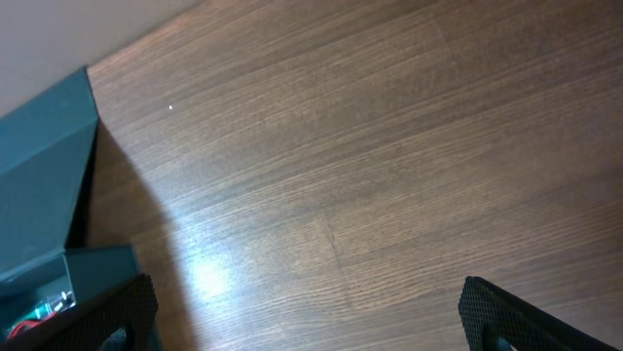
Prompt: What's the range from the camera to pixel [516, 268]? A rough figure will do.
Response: It's roughly 27 centimeters from the lens.

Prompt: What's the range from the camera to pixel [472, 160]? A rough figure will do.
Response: It's roughly 28 centimeters from the lens.

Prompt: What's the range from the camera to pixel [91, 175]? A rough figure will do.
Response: It's roughly 39 centimeters from the lens.

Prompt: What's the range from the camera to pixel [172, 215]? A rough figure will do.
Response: It's roughly 35 centimeters from the lens.

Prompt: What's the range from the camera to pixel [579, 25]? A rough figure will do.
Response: It's roughly 27 centimeters from the lens.

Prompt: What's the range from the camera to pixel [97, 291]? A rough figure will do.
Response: It's roughly 30 centimeters from the lens.

